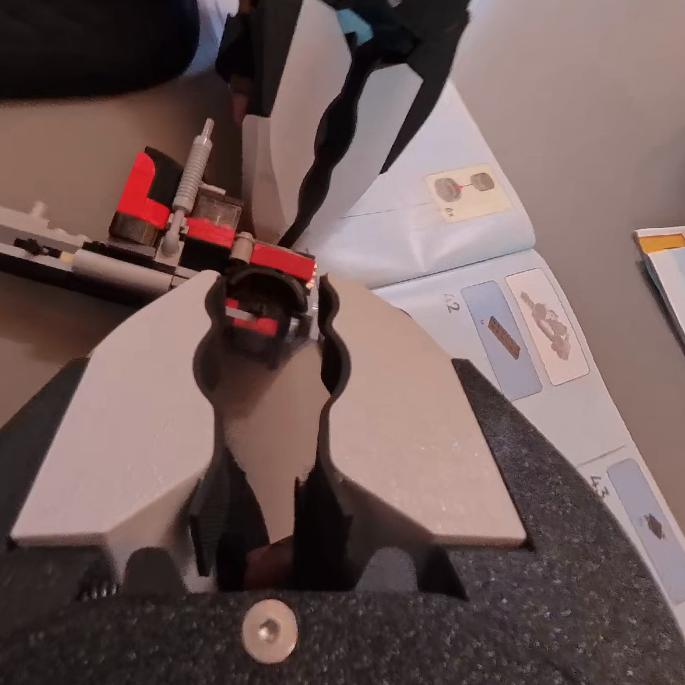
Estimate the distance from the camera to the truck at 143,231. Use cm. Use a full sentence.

The truck at 143,231 is at a depth of 14.7 cm.

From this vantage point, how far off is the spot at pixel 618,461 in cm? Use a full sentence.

Relative to the camera, the spot at pixel 618,461 sits at a depth of 23.4 cm.

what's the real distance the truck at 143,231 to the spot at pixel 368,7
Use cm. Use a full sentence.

A string stretched from the truck at 143,231 to the spot at pixel 368,7 would measure 11.3 cm.

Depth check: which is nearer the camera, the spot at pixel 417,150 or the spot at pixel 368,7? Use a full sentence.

Between the spot at pixel 417,150 and the spot at pixel 368,7, the lens is nearest to the spot at pixel 368,7.

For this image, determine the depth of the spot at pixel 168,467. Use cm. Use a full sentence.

From where the picture was taken, the spot at pixel 168,467 is about 7.0 cm away.

